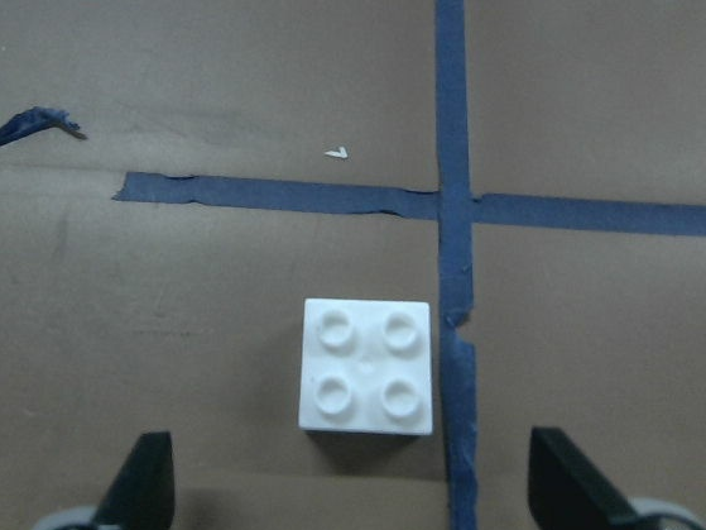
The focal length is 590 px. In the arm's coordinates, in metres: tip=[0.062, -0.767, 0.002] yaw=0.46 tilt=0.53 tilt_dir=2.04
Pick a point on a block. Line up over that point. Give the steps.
Block: pixel (365, 347)
Spot straight below the gripper: (347, 444)
Error right in the image ≈ 0.005 m
Error up in the image ≈ 0.021 m
Image right, in the arm's axes = (cos(yaw), sin(yaw)) = (cos(0.46), sin(0.46)) = (0.896, 0.444)
Image up, in the arm's axes = (-sin(yaw), cos(yaw)) = (-0.444, 0.896)
Move = error right × image right + error up × image up = 0.005 × (0.896, 0.444) + 0.021 × (-0.444, 0.896) = (-0.005, 0.021) m
New position = tip + move = (0.062, -0.767) + (-0.005, 0.021) = (0.057, -0.746) m
Length of the move = √((-0.005)² + 0.021²) = 0.022 m
Lined up before moving (within 0.02 m)? 0.022 ≥ 0.02, so no
